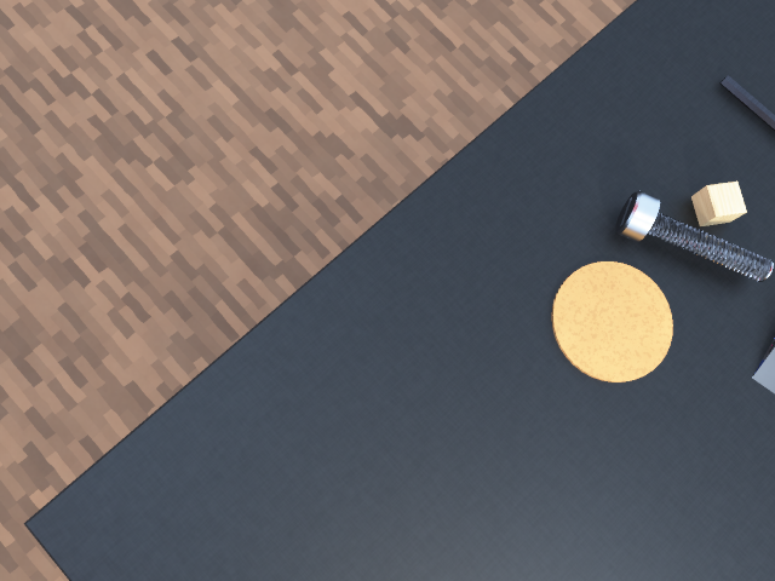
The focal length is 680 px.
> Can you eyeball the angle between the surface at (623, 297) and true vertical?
about 90°
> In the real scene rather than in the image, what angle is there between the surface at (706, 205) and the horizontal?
about 89°
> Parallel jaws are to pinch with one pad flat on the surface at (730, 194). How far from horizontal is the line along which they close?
about 90°
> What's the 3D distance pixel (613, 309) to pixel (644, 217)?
about 7.6 centimeters
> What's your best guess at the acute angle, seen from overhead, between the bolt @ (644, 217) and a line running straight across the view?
about 23°
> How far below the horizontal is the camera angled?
about 75°
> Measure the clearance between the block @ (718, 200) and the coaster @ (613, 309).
about 6.7 centimeters
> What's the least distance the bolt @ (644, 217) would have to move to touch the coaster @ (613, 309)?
about 2.0 centimeters
